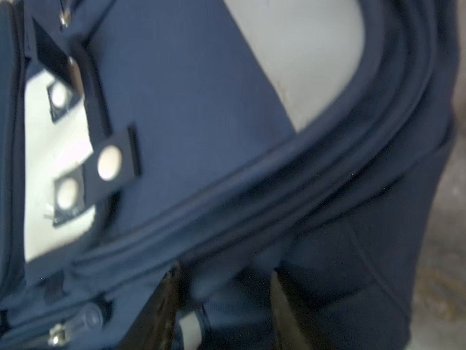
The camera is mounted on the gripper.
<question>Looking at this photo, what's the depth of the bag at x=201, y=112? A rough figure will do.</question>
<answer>around 4 inches</answer>
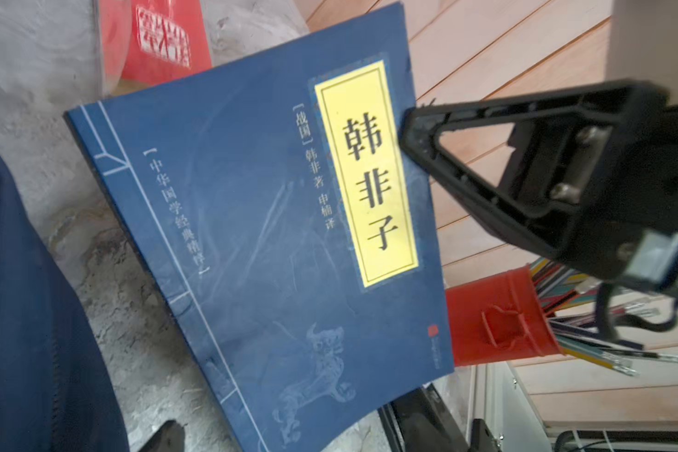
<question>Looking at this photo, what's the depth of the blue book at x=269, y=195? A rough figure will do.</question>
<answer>around 5 inches</answer>
